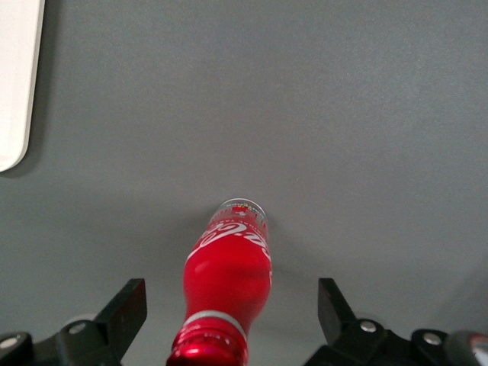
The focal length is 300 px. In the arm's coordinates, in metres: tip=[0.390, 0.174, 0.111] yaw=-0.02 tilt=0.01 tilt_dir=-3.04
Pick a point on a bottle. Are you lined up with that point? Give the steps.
Bottle: pixel (227, 267)
Spot straight below the gripper: (229, 284)
Gap right in the image ≈ 0.001 m
Gap up in the image ≈ 0.012 m
Image right, in the arm's axes = (cos(yaw), sin(yaw)) = (cos(-0.02), sin(-0.02)) = (1.000, -0.020)
Image up, in the arm's axes = (-sin(yaw), cos(yaw)) = (0.020, 1.000)
Move = gap right × image right + gap up × image up = 0.001 × (1.000, -0.020) + 0.012 × (0.020, 1.000) = (0.001, 0.012) m
Goal = tip + move = (0.390, 0.174) + (0.001, 0.012) = (0.391, 0.186) m
Distance to move = √(0.001² + 0.012²) = 0.012 m
Lined up (within 0.02 m)? 0.012 < 0.02, so yes
